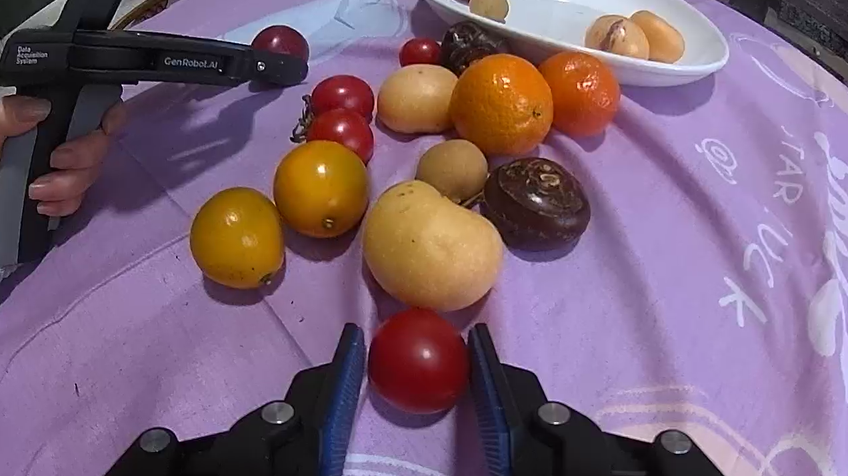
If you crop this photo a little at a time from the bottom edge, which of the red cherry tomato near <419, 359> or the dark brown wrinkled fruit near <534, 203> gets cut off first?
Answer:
the red cherry tomato
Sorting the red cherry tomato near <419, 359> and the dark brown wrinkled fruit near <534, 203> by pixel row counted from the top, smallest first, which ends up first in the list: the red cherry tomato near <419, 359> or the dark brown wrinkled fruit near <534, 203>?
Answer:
the dark brown wrinkled fruit
